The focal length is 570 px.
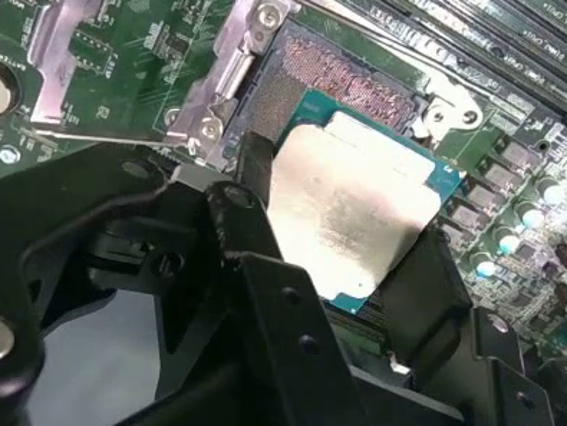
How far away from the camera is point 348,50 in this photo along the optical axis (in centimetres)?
20.1

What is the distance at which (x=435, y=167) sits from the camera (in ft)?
0.457

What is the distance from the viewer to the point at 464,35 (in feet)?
0.646

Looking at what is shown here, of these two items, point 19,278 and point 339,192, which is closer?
point 19,278

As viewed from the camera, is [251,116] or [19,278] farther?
[251,116]

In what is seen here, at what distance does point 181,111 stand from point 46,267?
0.126m

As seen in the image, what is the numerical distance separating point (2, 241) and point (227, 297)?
0.108ft

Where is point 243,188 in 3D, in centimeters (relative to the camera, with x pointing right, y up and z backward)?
(-0.8, 0.5, -11.6)

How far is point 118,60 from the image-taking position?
0.208 m

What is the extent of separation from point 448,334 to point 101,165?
0.257ft

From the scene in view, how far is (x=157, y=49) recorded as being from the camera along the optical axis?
0.676 ft

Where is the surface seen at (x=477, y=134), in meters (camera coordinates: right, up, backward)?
(0.074, 0.030, -0.216)

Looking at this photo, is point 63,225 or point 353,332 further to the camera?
point 353,332

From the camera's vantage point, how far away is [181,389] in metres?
0.074

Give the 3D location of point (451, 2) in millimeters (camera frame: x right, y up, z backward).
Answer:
(56, 71, -191)

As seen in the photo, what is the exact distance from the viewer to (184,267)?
106 mm

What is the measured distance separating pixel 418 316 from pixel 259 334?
0.068 meters

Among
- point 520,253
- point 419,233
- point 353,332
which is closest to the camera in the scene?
point 419,233

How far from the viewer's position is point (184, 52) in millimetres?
205

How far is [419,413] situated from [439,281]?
0.164 feet

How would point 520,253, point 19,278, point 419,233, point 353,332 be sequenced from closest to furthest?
point 19,278
point 419,233
point 520,253
point 353,332

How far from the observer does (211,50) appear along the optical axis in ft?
0.673

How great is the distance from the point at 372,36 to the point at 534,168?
8.4cm
